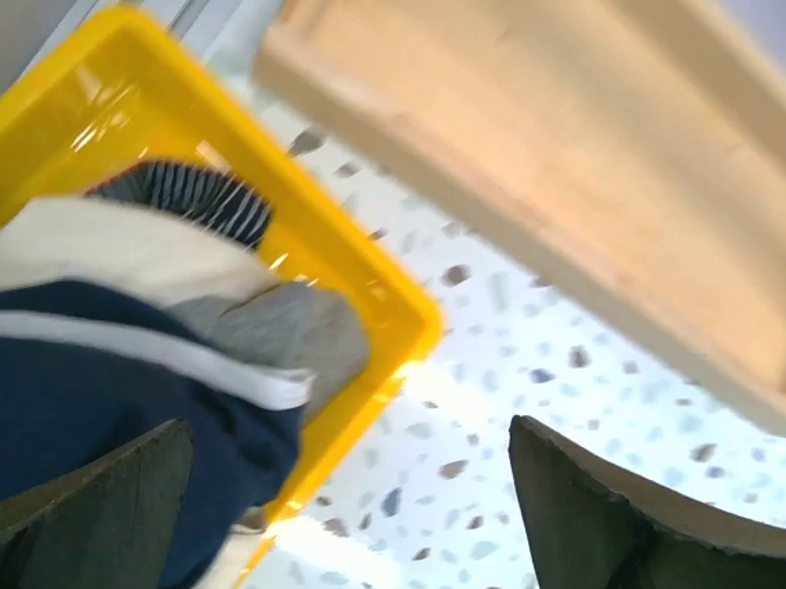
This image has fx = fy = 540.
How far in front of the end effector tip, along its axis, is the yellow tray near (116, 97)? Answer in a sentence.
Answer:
The yellow tray lies ahead of the gripper tips, along the gripper axis, by 22.1 cm.
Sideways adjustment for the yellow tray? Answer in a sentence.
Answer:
The side-to-side move that centers the gripper on the yellow tray is 14.0 cm left.
